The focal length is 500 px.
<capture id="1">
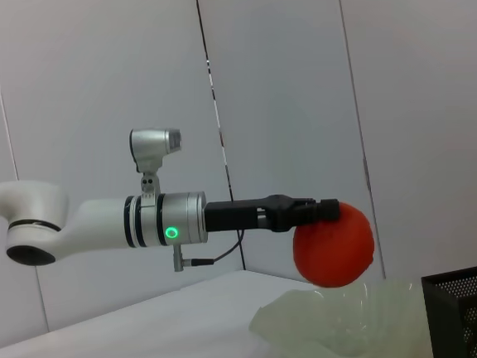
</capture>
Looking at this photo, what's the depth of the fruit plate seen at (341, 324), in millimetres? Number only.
628
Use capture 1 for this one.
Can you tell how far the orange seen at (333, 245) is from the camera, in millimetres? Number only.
531
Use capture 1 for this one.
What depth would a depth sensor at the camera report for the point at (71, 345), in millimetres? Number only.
787
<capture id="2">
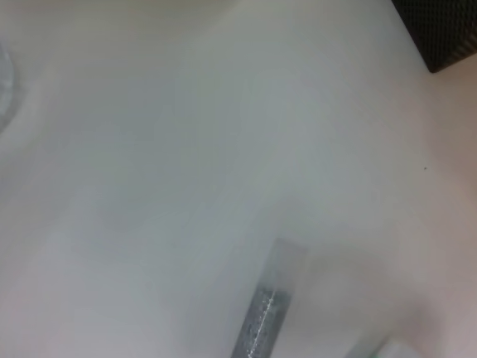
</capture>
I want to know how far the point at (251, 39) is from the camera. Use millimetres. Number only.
219
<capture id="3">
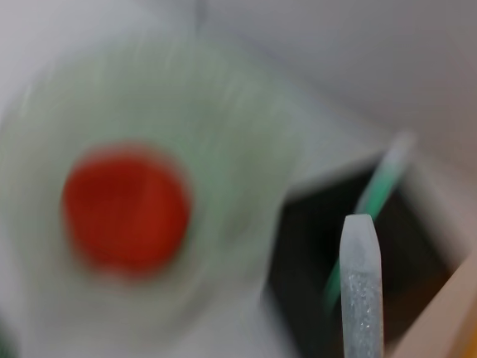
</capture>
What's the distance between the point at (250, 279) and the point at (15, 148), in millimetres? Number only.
209
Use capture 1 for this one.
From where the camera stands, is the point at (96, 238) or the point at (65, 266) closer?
point at (96, 238)
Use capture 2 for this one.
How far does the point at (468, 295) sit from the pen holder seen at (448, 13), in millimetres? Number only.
108
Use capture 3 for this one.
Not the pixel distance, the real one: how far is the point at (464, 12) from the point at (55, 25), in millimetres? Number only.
439
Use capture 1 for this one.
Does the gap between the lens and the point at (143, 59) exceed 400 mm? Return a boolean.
true
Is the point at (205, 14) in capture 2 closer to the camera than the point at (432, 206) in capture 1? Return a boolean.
true
